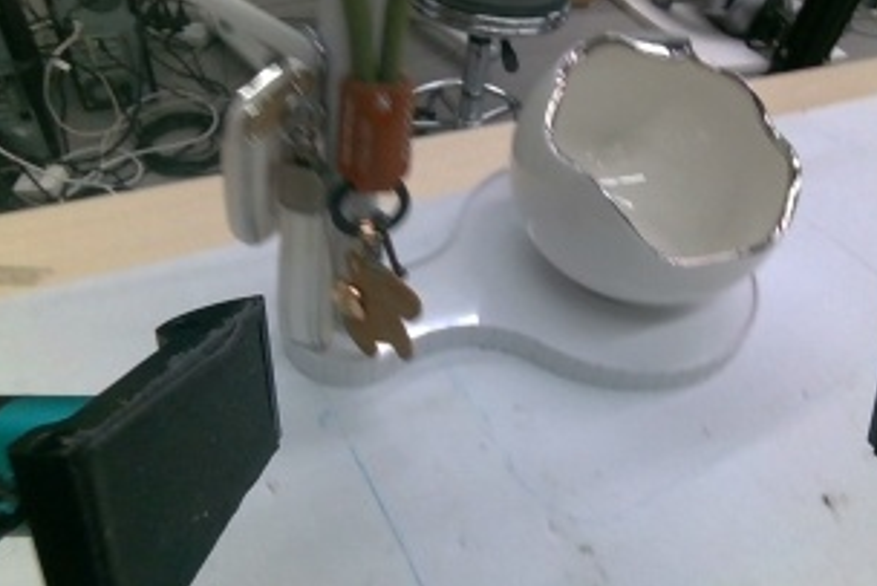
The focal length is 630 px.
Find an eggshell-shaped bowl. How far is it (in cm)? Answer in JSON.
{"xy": [653, 157], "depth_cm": 34.6}
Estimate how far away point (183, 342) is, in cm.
7.6
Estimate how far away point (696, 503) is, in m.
0.261
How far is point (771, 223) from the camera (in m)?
0.292
